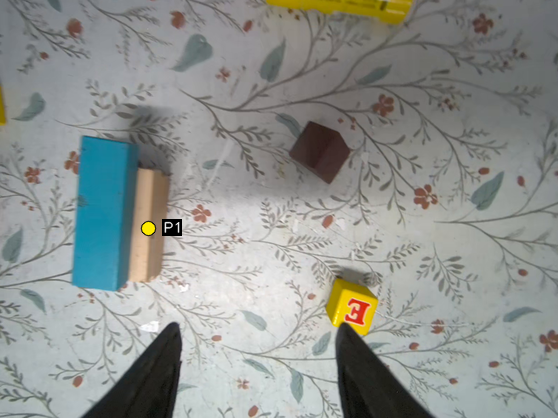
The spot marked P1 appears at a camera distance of 16.5 cm.
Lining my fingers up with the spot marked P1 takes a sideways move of 7.5 cm left.
